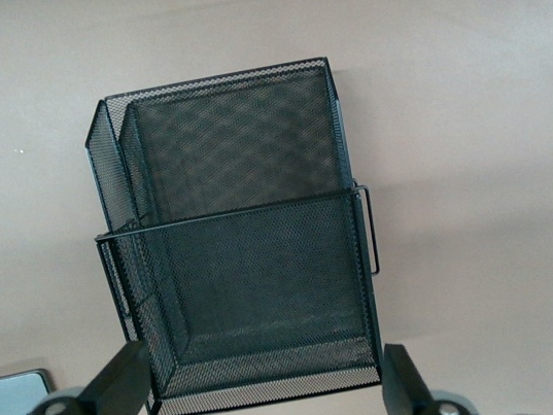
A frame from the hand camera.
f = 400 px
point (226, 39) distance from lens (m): 0.480
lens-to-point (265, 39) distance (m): 0.479
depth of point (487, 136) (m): 0.489
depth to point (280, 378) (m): 0.424
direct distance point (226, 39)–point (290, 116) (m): 0.119
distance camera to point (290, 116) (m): 0.495
